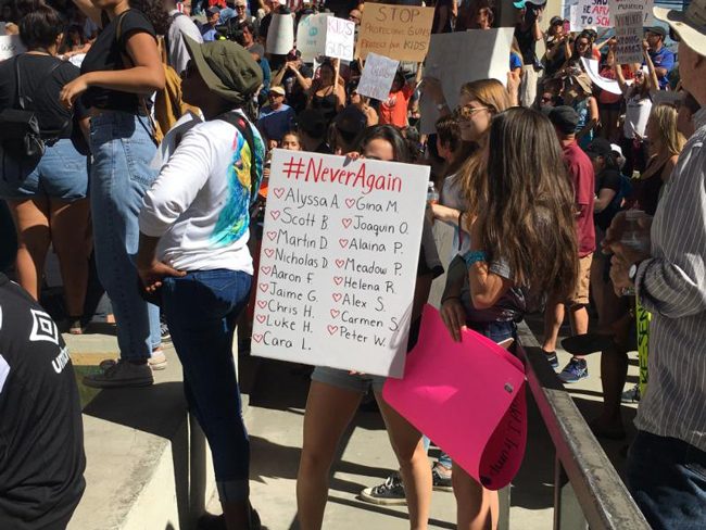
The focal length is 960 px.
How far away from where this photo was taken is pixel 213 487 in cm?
439

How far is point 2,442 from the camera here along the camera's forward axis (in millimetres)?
2324

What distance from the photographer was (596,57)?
13203mm

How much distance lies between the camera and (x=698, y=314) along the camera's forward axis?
224 cm

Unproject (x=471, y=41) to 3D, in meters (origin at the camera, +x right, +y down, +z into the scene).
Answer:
(0.78, -1.46, 6.26)

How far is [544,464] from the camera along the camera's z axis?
517cm

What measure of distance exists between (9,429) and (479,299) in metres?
1.46

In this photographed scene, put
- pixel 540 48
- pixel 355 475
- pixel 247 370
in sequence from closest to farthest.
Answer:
pixel 355 475, pixel 247 370, pixel 540 48

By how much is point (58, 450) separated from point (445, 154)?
306cm

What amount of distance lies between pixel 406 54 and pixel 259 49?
375cm

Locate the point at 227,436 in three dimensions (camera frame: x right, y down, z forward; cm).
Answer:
(-48, 65, 366)

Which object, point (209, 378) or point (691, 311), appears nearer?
point (691, 311)

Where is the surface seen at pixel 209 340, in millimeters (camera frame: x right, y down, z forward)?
(-529, 277, 3520)

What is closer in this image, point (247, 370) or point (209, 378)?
point (209, 378)

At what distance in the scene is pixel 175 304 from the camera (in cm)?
347

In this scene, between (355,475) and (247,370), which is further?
(247,370)

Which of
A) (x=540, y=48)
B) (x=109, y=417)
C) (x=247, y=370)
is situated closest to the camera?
(x=109, y=417)

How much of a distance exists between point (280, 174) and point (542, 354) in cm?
106

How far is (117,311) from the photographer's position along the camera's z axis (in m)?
4.20

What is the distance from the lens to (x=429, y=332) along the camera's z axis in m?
3.21

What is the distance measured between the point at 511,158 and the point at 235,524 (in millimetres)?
1784

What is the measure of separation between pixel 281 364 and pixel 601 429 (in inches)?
89.5

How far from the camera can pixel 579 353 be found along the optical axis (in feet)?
11.6
